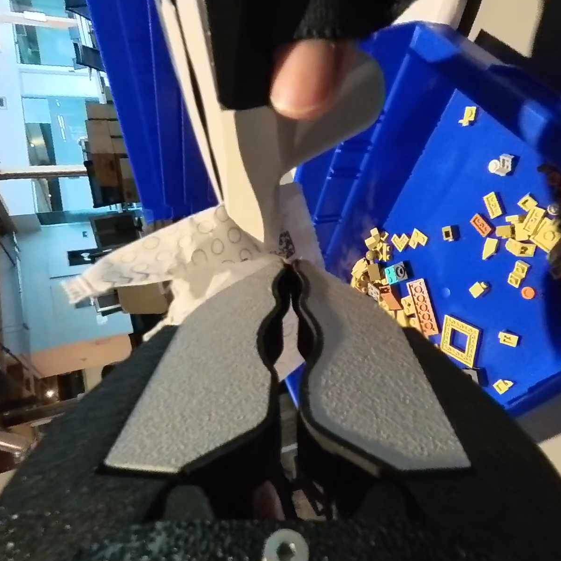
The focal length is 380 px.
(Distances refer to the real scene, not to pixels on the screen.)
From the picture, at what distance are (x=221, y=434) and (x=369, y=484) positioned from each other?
0.027m

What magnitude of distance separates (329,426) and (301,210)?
3.74 inches

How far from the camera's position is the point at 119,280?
12.6 centimetres

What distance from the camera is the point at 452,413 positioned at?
0.231ft

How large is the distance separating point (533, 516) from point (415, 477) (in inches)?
0.68

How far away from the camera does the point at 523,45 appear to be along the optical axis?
22.4 cm

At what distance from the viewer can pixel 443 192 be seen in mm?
288

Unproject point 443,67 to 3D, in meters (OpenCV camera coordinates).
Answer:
(0.094, -0.121, 0.218)

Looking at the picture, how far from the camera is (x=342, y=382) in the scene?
0.255 feet

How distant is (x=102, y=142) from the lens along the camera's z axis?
239.3 cm

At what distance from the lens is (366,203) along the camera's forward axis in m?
0.329

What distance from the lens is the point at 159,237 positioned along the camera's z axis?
0.447 feet

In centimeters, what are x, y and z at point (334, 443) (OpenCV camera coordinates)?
(1.0, 2.9, 6.6)

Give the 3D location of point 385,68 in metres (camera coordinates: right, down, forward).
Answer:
(0.067, -0.133, 0.243)

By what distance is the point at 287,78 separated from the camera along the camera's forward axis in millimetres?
100
